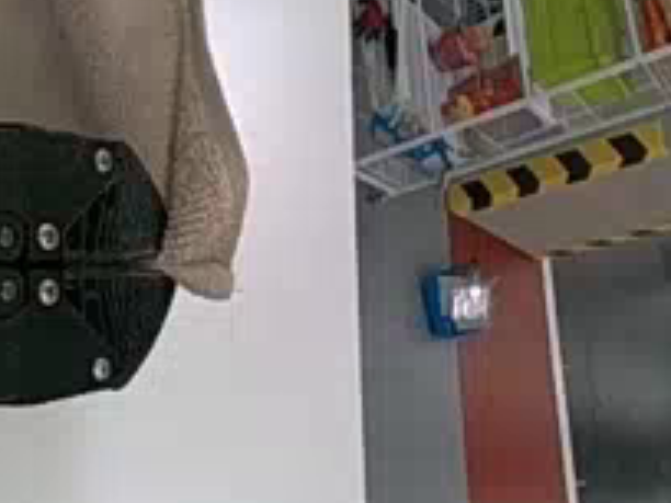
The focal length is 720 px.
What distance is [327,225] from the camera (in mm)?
708

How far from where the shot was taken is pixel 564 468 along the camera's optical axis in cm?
300.8

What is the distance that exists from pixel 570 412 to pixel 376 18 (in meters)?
2.02

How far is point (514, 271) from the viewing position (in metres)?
3.09

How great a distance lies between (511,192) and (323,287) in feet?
6.44

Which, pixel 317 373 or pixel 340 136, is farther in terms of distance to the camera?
pixel 340 136

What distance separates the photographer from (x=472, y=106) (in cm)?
191.9

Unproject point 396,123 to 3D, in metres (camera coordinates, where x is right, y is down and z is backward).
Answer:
(0.177, -0.364, -2.031)

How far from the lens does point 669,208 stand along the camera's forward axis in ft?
8.62

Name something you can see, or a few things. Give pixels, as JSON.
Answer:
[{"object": "towel", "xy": [90, 18]}]

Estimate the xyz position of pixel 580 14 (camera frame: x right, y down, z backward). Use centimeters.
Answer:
(59.3, -57.3, -167.6)

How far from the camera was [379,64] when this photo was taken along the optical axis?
7.293ft

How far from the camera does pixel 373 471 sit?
1.99 m

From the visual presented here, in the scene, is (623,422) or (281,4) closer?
(281,4)

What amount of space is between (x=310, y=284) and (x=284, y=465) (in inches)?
6.56

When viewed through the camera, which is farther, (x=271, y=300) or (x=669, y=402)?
(x=669, y=402)

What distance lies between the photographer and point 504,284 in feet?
9.80

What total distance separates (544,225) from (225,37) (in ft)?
7.66
